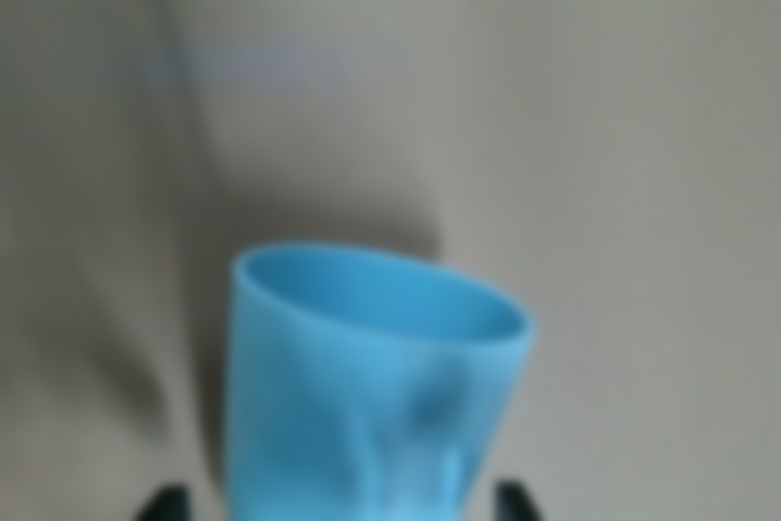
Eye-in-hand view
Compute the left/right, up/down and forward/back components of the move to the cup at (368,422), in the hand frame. 0.8 cm right, 4.1 cm up and 5.1 cm back
